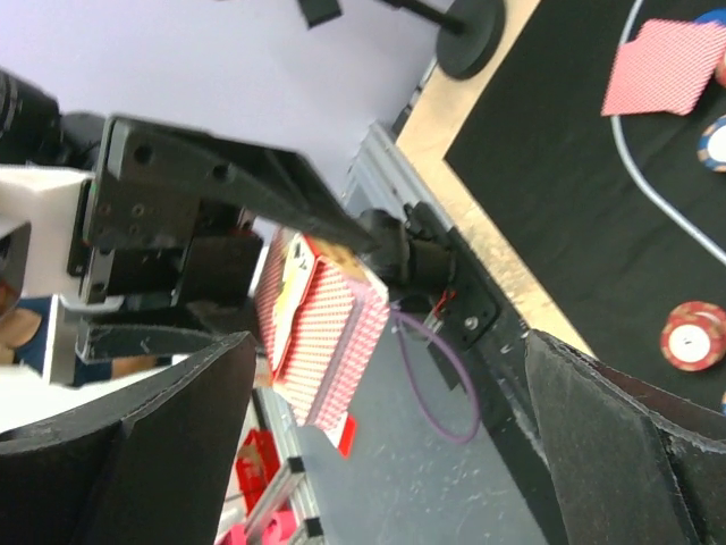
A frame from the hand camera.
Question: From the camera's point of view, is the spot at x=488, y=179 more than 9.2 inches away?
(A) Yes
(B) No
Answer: (A)

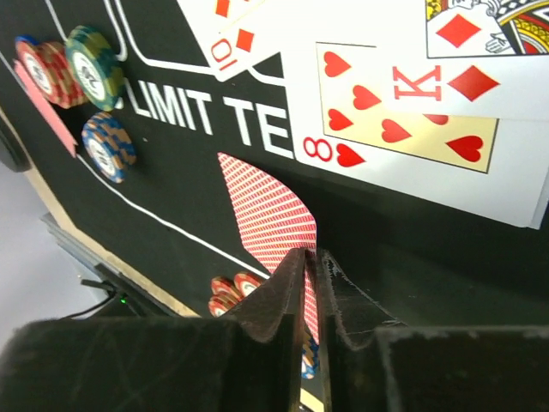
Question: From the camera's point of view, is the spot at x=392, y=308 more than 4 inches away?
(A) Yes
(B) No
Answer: (A)

